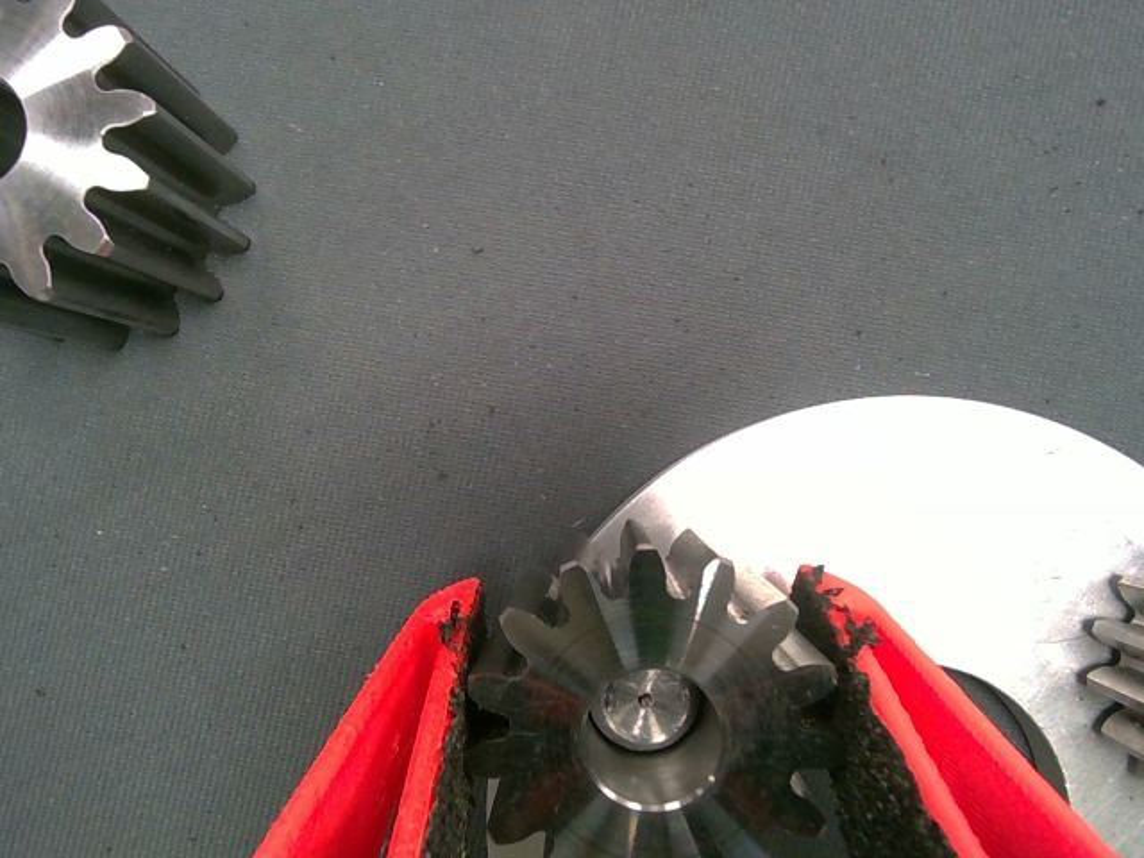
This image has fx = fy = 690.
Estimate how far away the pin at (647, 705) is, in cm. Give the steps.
Physical span ≈ 1.0 cm
Endpoints: (619, 748), (671, 671)
Span in the image = √((671 − 619)² + (748 − 671)²) = 93 px
Distance from the camera = focal length × physical span ÷ span in the image = 690 × 1.0 ÷ 93 = 7.4 cm
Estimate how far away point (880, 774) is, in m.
0.069
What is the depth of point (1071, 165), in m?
0.122
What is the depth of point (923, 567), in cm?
11.0
